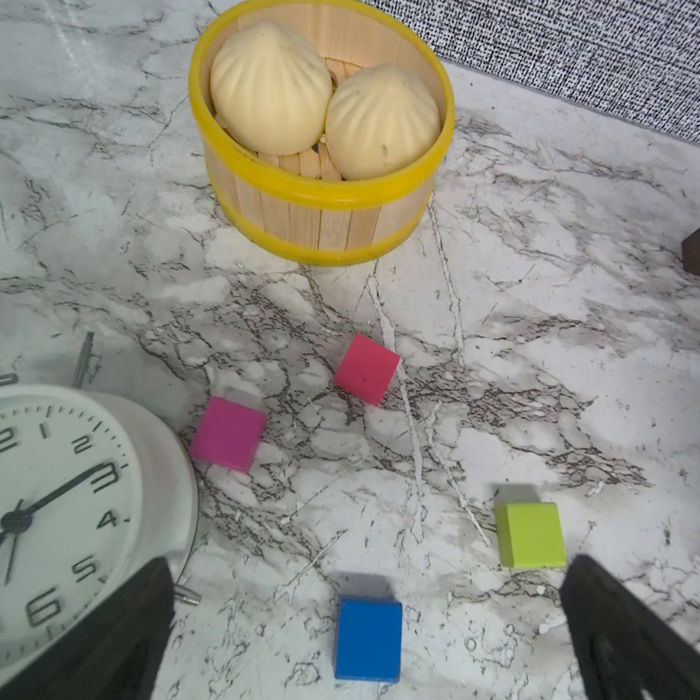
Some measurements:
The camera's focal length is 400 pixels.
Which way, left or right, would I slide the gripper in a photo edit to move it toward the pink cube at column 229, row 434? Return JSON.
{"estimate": "left"}
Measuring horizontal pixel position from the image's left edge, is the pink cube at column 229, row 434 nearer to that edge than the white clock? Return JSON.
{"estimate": "no"}
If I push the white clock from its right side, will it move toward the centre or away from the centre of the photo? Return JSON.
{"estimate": "away from the centre"}
